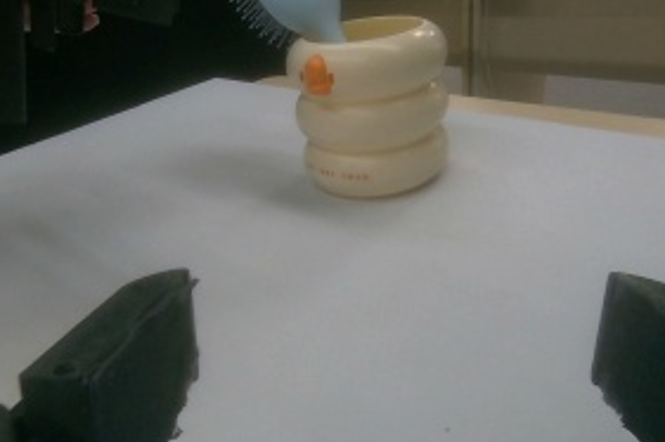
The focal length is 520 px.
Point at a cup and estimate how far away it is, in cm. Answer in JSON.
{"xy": [375, 98], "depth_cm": 30.4}
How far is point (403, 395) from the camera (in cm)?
20.6
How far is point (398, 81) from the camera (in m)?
0.300
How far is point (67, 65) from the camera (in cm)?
62.5
